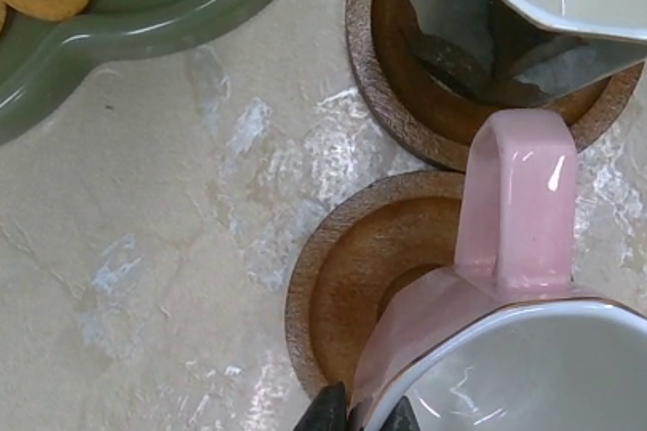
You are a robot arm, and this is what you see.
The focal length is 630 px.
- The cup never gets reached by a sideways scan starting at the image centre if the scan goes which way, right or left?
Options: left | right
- left
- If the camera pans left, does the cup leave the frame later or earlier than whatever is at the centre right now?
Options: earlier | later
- earlier
